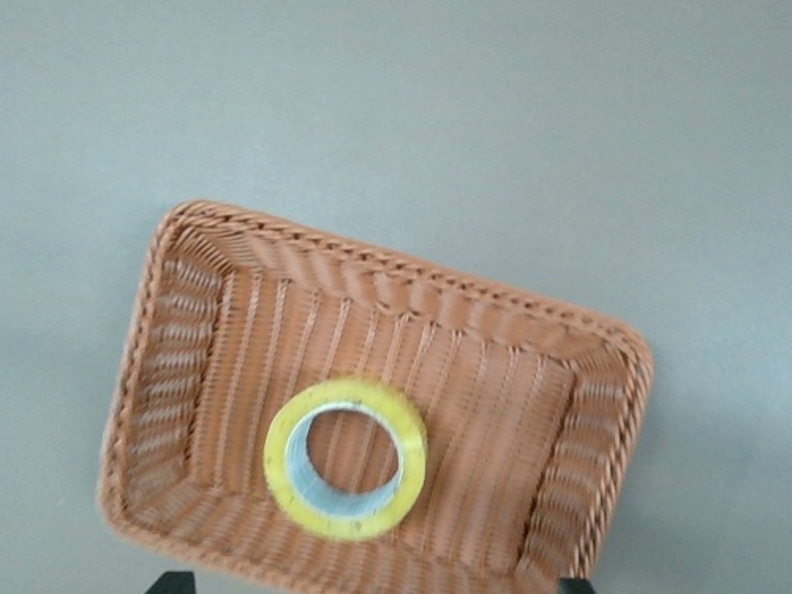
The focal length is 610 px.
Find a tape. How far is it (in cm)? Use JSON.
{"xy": [332, 514], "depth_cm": 43.0}
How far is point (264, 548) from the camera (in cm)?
44.9
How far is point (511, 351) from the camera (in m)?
0.46
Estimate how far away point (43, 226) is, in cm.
47.2
